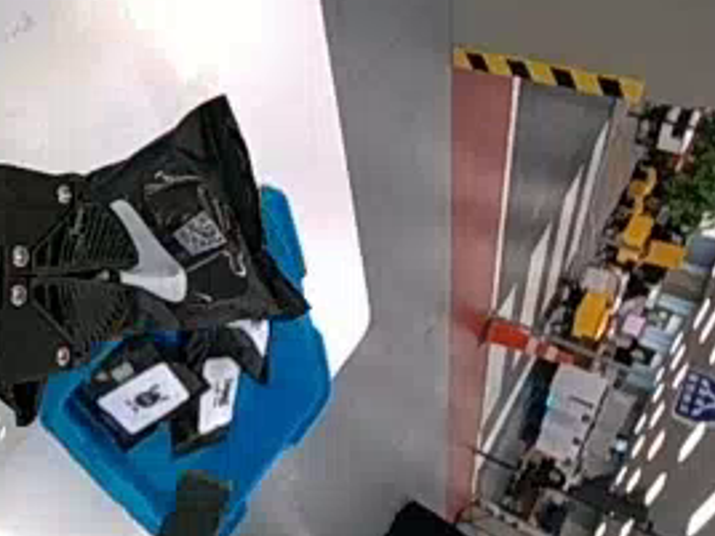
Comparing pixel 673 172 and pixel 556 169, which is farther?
pixel 673 172

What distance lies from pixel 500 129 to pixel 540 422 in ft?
19.577

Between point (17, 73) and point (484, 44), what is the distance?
2467 mm

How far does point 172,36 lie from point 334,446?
2.827m

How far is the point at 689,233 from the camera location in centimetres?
1008.0

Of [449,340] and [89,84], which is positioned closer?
[89,84]

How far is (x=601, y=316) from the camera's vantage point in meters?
7.814

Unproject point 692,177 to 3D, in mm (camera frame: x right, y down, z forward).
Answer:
(5551, -1514, 10010)

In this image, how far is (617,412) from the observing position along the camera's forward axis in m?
9.272

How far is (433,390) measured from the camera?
419.2 cm

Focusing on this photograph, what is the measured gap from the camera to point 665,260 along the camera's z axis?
30.246ft

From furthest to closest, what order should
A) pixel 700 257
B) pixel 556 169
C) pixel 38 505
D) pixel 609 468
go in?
pixel 700 257, pixel 609 468, pixel 556 169, pixel 38 505

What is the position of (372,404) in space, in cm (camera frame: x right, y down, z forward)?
(7.6, 76.7, 325.7)

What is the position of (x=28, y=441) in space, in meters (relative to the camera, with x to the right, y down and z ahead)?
(-0.242, 0.127, 0.403)

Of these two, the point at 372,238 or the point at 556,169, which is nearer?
the point at 372,238

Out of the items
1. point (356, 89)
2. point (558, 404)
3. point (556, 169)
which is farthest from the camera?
point (558, 404)

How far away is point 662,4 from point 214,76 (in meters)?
2.126

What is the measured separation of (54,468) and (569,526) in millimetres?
9038

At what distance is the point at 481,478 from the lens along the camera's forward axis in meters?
7.232

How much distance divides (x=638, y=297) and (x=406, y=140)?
845.7cm

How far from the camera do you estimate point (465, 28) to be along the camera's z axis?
251.0 cm

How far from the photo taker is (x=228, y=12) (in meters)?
0.436

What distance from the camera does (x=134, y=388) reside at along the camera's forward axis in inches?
17.08
